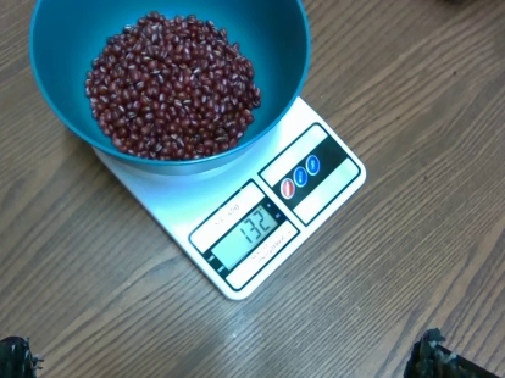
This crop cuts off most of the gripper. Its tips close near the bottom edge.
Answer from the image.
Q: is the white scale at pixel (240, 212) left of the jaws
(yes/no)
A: No
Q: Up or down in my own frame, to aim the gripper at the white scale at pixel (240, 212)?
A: down
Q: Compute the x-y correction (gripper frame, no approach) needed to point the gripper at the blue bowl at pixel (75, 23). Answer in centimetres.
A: left by 10.3, up by 7.5
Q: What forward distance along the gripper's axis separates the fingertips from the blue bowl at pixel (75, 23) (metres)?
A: 0.226
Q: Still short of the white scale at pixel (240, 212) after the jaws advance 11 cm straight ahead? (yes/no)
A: Yes
